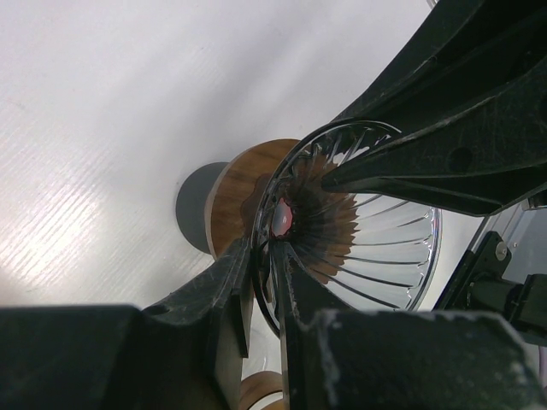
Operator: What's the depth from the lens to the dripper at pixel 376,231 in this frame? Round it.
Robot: around 19 cm
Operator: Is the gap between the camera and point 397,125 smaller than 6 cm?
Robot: nope
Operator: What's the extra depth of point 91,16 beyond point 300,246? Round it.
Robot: around 6 cm
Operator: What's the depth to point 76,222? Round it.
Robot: around 28 cm
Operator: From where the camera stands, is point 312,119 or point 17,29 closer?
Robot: point 17,29
